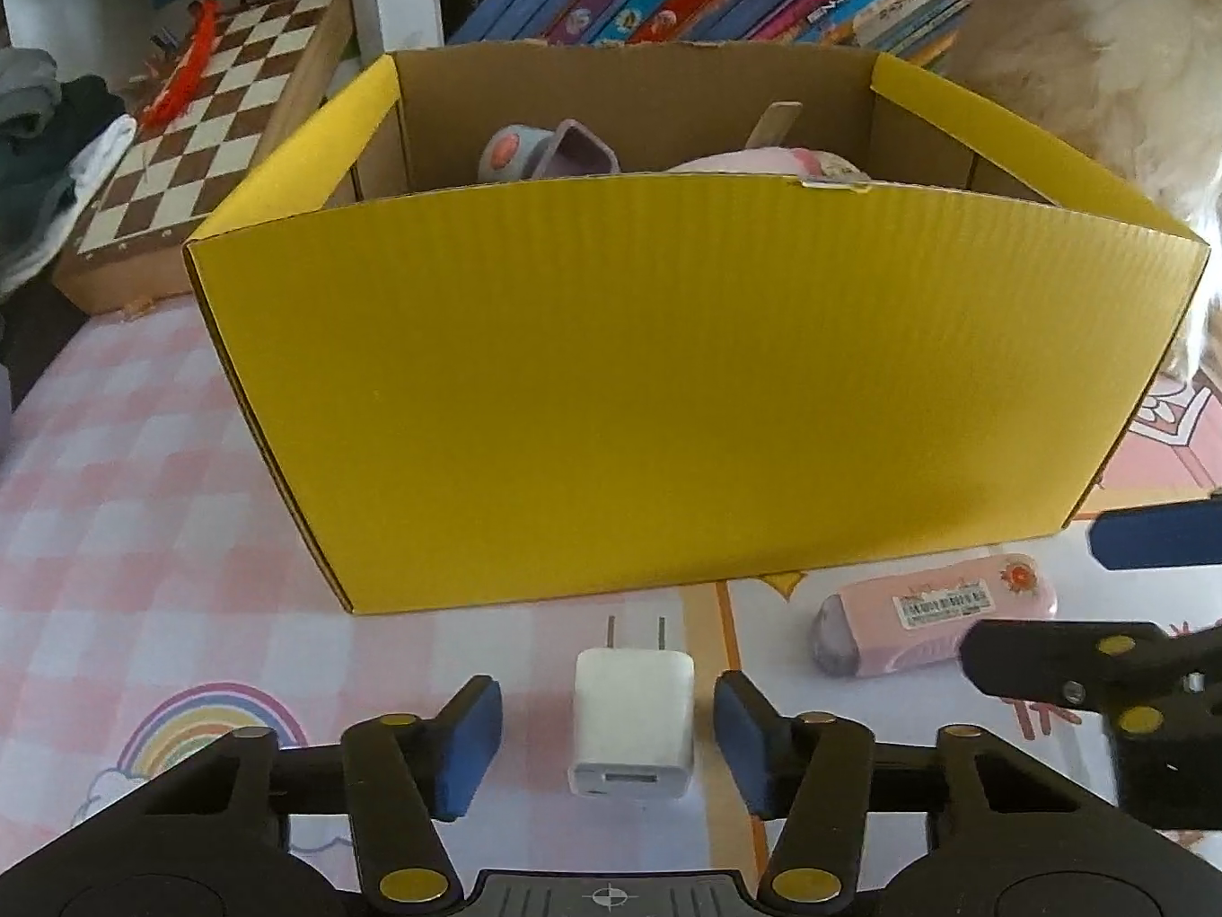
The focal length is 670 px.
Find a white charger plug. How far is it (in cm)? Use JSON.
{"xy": [633, 695], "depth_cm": 14.2}
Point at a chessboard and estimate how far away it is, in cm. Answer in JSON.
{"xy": [278, 51], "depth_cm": 32.8}
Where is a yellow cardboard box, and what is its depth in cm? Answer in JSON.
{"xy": [513, 392], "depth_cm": 12.9}
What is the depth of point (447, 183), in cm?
27.9
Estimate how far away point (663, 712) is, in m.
0.139
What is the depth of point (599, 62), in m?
0.246
